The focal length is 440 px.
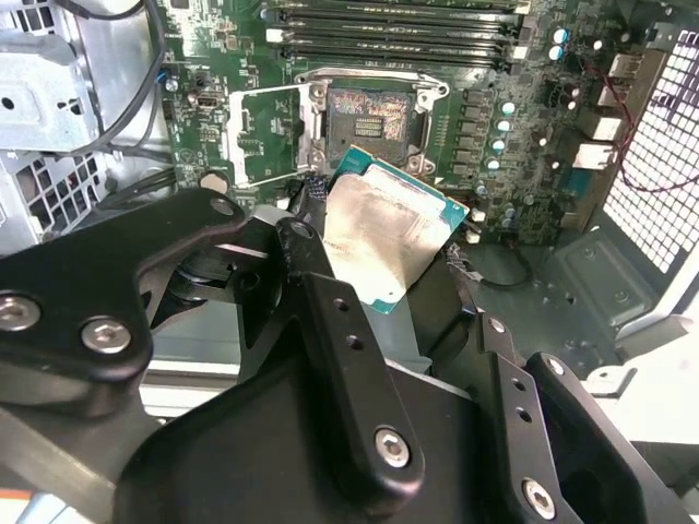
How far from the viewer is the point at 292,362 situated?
0.254 feet

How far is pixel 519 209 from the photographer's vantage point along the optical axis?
0.339 m

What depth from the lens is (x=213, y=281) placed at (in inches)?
4.12

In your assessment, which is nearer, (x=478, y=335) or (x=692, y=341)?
(x=478, y=335)

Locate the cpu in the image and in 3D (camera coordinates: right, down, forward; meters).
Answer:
(388, 241), at (0.014, -0.006, 0.145)

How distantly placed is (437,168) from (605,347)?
16.1 centimetres

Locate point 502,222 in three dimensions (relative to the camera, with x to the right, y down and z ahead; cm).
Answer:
(12.1, -3.0, 33.7)

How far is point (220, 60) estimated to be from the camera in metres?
0.280

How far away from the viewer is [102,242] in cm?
7.5

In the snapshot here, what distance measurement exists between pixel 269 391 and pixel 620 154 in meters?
0.295

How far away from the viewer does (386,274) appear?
0.500ft

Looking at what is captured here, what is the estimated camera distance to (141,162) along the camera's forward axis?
0.340 meters

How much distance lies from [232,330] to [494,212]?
0.712ft

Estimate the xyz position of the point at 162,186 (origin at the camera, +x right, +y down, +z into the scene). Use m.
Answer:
(-0.147, -0.059, 0.343)

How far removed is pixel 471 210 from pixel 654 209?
0.118m

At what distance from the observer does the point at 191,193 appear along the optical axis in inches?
3.97

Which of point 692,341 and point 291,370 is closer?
point 291,370

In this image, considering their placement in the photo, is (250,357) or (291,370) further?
(250,357)
